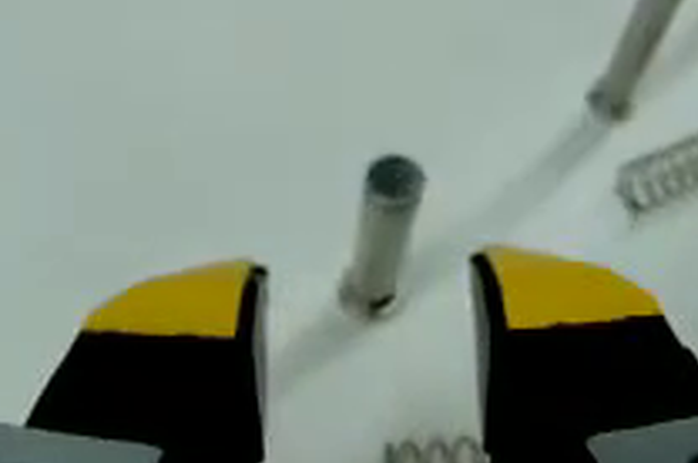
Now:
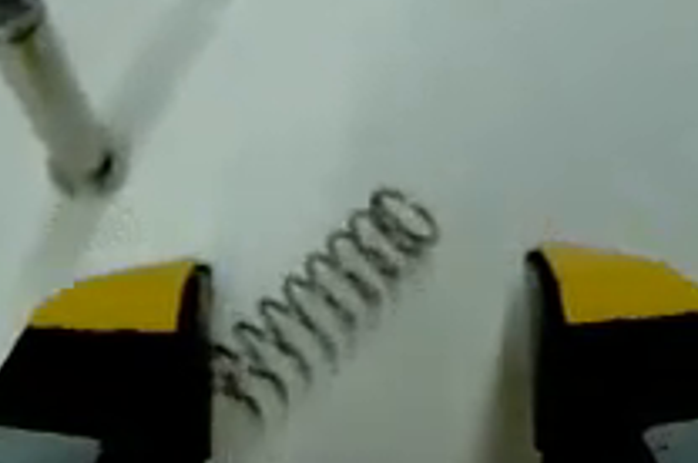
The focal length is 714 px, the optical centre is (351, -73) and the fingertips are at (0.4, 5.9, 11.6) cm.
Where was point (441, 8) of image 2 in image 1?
out of view
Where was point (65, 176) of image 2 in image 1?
[351, 296]
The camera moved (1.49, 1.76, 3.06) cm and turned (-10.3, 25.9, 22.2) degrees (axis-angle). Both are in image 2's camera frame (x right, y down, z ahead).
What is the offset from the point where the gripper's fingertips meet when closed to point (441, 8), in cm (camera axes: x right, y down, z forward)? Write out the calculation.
In image 1: out of view, so can't triangulate
Estimated depth ≈ 17.5 cm
Right of the camera = (x − centre x) × depth ÷ focal length = (441 − 351) × 17.5 ÷ 714 = 2.2 cm
Down from the camera = (y − centre y) × depth ÷ focal length = (8 − (-73)) × 17.5 ÷ 714 = 2.0 cm
From the fingertips = (right, down, depth) − fingertips = (2.2, 2.0, 17.5) − (0.4, 5.9, 11.6) = (1.8, -3.9, 5.9) cm
Is that point where the fingertips would close? no
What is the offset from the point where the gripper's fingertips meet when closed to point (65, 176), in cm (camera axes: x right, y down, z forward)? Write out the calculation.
In image 1: (351, 296)
Lens distortion: too large to triangulate
Estimated depth ≈ 12.6 cm
Right of the camera ≈ -5.6 cm
Down from the camera ≈ 4.9 cm
From the fingertips = (right, down, depth) − fingertips = (-5.6, 4.9, 12.6) − (0.4, 5.9, 11.6) = (-6.0, -1.0, 1.0) cm
Is that point where the fingertips would close? no
